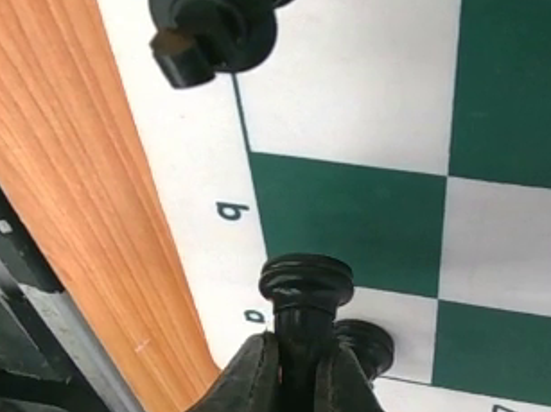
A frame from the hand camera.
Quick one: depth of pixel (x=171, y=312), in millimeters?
Around 200 millimeters.
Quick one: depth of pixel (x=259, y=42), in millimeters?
Around 78 millimeters.
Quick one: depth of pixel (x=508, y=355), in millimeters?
Around 169 millimeters.
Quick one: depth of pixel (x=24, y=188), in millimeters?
Around 176 millimeters.
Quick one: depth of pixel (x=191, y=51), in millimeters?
Around 71 millimeters.
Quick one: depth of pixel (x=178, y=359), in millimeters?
Around 217 millimeters.
